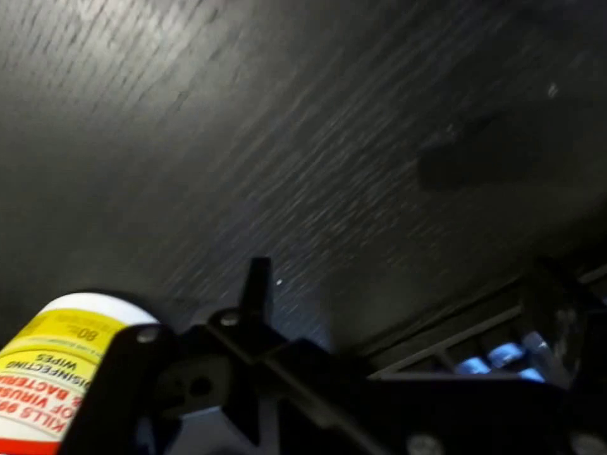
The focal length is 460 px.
Between the point at (57, 414) and the point at (379, 344), the nearer to the camera turns out to be the point at (57, 414).
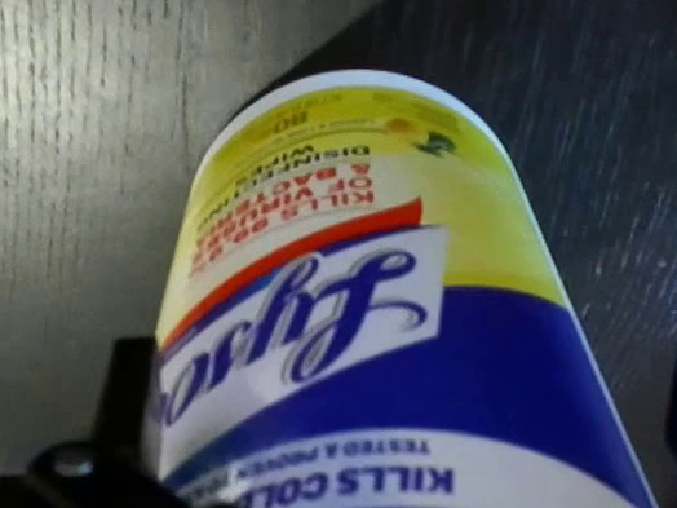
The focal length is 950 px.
Between the point at (194, 203) and the point at (22, 210), the nearer to the camera turns out to be the point at (194, 203).
